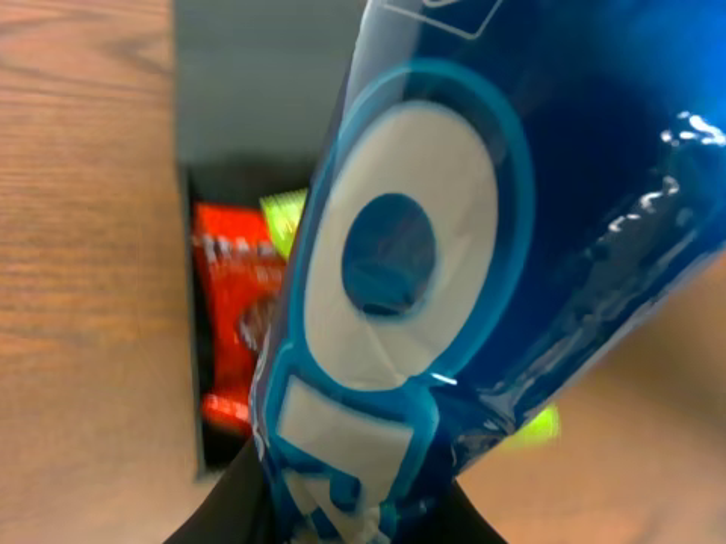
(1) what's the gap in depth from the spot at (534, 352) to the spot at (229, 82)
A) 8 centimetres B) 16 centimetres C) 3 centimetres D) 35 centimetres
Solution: D
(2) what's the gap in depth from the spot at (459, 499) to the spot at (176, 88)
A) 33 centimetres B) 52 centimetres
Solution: A
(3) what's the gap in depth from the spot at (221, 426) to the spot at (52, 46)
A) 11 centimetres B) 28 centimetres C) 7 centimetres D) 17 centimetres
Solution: A
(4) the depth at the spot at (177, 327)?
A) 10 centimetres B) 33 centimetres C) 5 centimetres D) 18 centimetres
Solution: B
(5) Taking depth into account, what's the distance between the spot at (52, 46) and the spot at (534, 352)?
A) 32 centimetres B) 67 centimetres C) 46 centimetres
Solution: C
